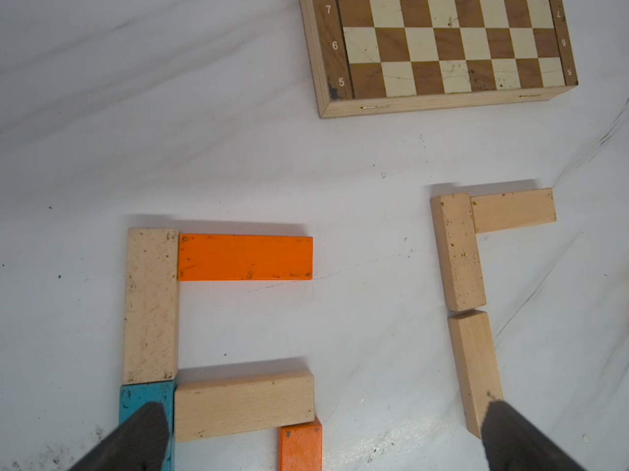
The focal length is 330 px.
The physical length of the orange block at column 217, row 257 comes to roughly 9 cm.
